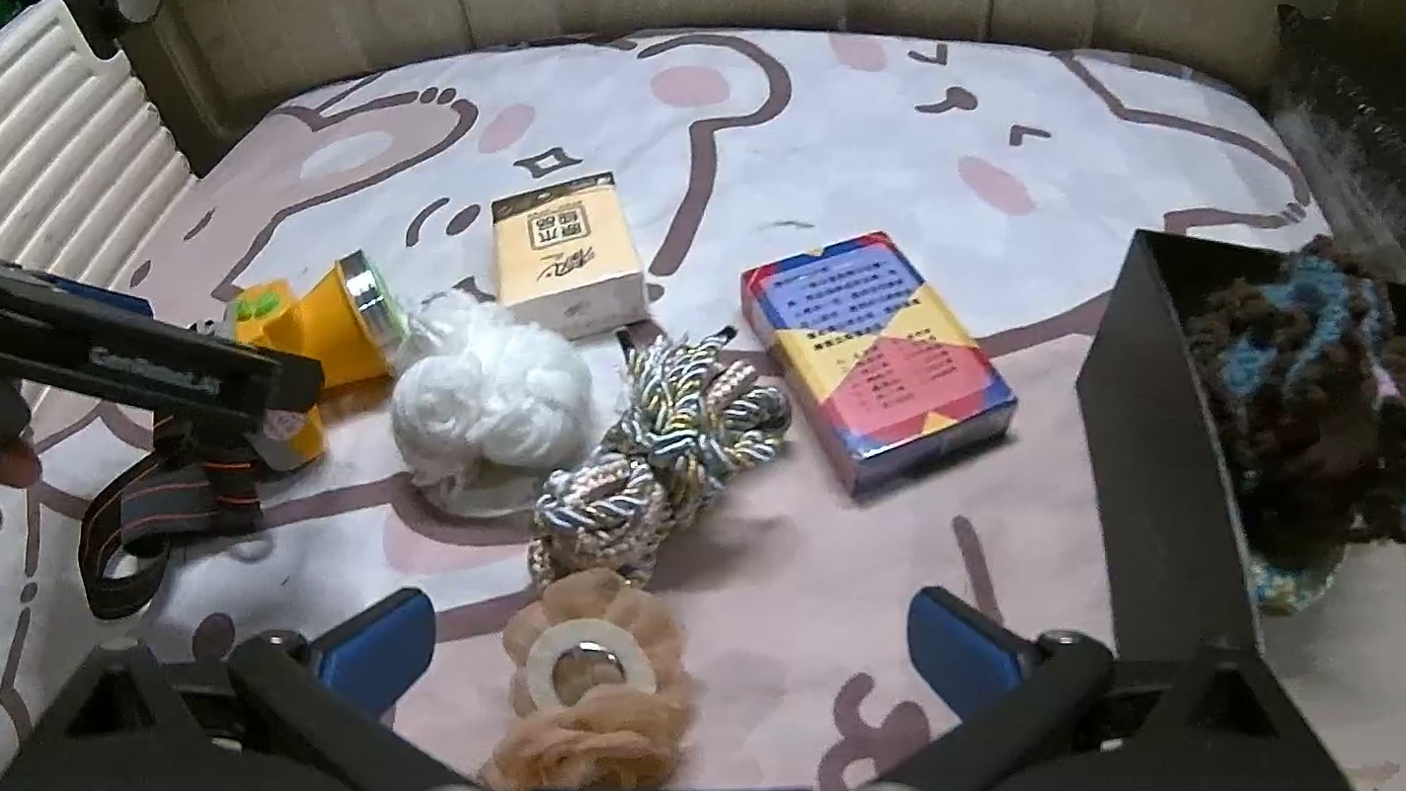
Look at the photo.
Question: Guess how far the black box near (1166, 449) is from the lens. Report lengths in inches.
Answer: 6.3

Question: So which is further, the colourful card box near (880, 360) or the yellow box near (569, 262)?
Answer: yellow box

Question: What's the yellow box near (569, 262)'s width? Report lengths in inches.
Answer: 2.1

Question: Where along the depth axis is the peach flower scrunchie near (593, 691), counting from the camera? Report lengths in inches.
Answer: 6.1

